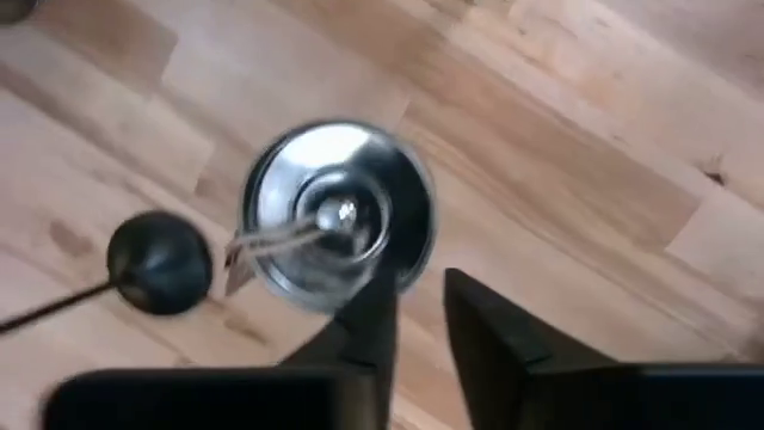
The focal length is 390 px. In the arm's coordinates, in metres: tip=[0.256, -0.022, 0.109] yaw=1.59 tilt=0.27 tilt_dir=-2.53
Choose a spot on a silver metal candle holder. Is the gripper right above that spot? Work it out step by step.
Silver metal candle holder: at (337, 215)
Going straight down, the gripper lands at: (440, 218)
Offset right in the picture ≈ -0.039 m
Offset up in the picture ≈ 0.012 m
Picture right, in the arm's axes = (cos(yaw), sin(yaw)) = (cos(1.59), sin(1.59)) = (-0.019, 1.000)
Picture up, in the arm's axes = (-sin(yaw), cos(yaw)) = (-1.000, -0.019)
Move = offset right · picture right + offset up · picture up = -0.039 · (-0.019, 1.000) + 0.012 · (-1.000, -0.019) = (-0.011, -0.039) m
Goal = tip + move = (0.256, -0.022) + (-0.011, -0.039) = (0.245, -0.061) m
Distance to move = √((-0.011)² + (-0.039)²) = 0.041 m
Lined up (within 0.02 m)? 0.041 ≥ 0.02, so no
